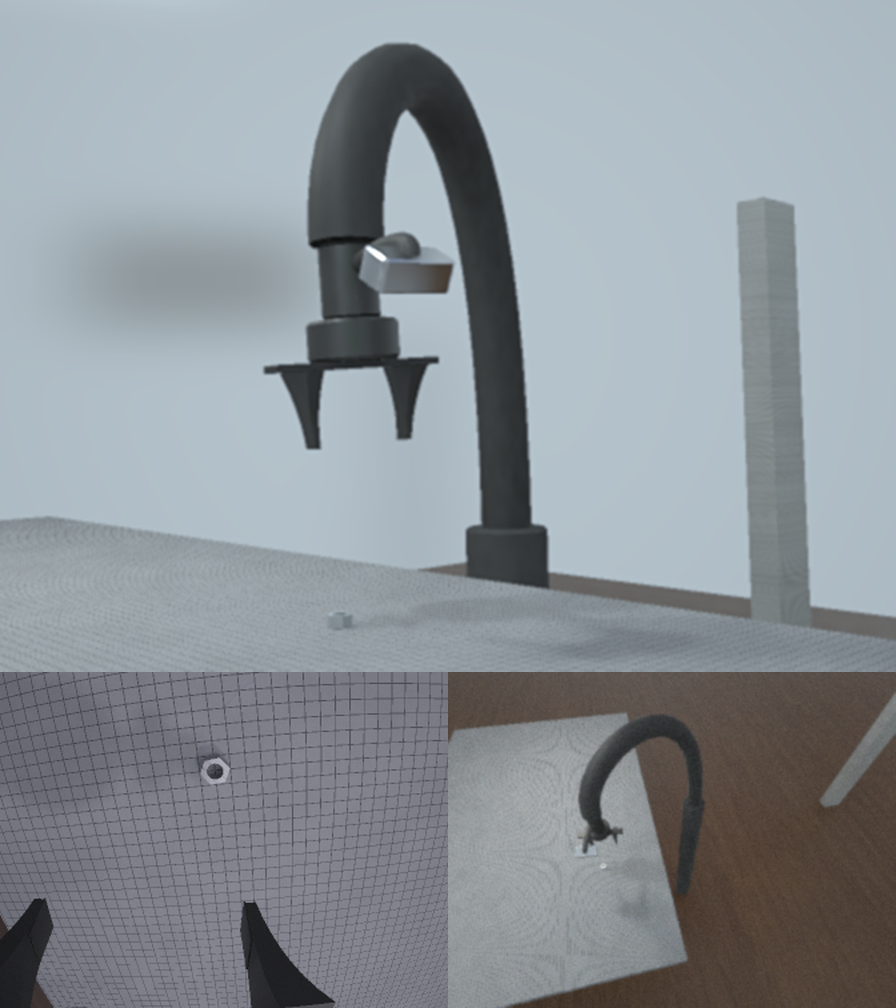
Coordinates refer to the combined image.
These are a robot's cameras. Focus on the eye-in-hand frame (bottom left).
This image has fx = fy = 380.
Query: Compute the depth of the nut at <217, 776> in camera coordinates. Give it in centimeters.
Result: 23.1 centimeters
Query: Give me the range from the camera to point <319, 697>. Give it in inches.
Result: 8.3 inches
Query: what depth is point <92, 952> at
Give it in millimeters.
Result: 319 millimeters
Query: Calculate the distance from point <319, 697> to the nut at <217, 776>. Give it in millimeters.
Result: 80 millimeters
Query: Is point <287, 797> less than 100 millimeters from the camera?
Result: no
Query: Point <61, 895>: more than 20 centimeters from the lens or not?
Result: yes
